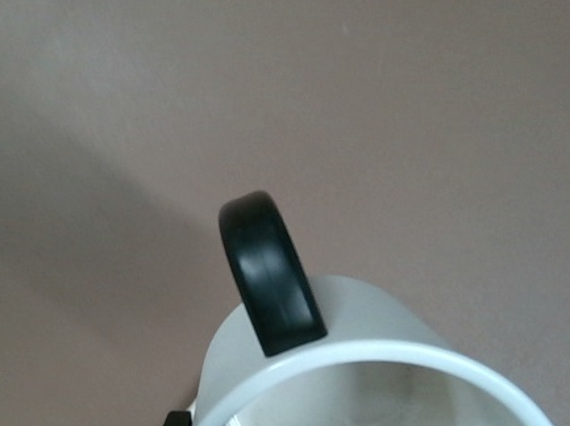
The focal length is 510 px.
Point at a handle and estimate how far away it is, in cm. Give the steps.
Position in the image: (267, 271)
Edges: (239, 197), (296, 346)
Size in the image = sqrt((296 - 239)**2 + (346 - 197)**2) = 160 px
Actual size ~ 3.7 cm
Depth = focal length * actual size / size in the image = 510 * 3.7 / 160 = 11.8 cm
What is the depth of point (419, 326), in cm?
12.9
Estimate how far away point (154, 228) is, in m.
0.39
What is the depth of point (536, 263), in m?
0.38
